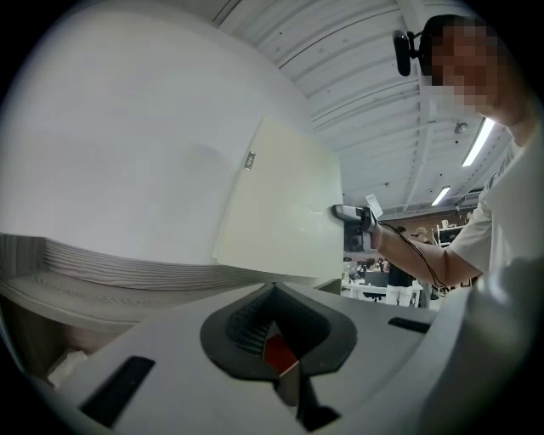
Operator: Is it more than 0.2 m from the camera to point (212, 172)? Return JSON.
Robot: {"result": true}
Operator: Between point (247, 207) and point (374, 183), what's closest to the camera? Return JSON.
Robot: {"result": "point (247, 207)"}
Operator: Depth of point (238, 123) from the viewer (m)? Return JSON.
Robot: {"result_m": 0.368}
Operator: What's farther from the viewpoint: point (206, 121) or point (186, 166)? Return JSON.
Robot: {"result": "point (206, 121)"}
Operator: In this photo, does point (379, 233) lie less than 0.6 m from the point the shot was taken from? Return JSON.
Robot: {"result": true}
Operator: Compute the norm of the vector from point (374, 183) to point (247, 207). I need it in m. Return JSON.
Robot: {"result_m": 3.511}
